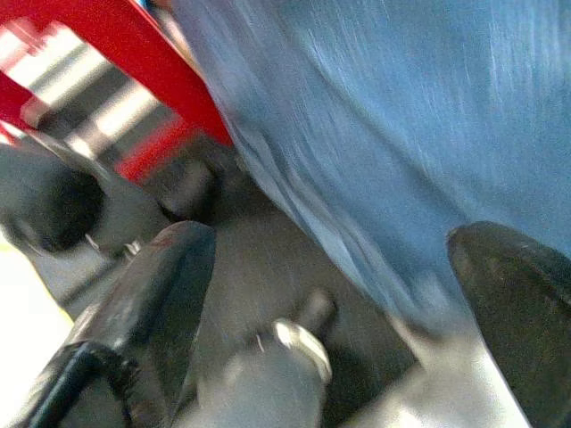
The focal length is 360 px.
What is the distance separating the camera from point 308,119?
0.216m

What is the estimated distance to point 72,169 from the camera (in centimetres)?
35.7

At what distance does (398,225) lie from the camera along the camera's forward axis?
0.206 meters

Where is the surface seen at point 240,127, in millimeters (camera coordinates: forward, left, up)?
(345, 44, 79)

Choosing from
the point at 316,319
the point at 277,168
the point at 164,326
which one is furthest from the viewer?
the point at 316,319

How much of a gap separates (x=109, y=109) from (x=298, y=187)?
2.162ft

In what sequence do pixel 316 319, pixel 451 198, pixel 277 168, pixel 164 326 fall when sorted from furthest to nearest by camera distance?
pixel 316 319 → pixel 277 168 → pixel 451 198 → pixel 164 326

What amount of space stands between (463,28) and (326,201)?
18.1 centimetres

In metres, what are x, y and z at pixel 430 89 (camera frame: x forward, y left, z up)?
(0.134, -0.054, 0.045)

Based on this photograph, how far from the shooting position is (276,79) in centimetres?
22.9

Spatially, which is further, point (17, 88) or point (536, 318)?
point (17, 88)

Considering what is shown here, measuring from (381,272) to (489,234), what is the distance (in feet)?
0.653

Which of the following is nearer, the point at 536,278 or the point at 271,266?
the point at 536,278

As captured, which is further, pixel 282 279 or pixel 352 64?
pixel 282 279

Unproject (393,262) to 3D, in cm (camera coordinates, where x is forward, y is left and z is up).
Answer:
(25.2, -7.5, -3.7)

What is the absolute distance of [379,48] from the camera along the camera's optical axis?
0.140 metres

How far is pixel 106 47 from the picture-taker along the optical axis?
0.382m

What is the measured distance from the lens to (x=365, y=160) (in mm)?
190

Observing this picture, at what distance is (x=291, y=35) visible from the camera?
18.1 centimetres

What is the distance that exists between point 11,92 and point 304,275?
76.5cm

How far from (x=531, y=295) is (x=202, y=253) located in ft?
0.231

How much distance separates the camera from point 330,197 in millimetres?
262

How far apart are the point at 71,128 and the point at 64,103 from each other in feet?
0.206
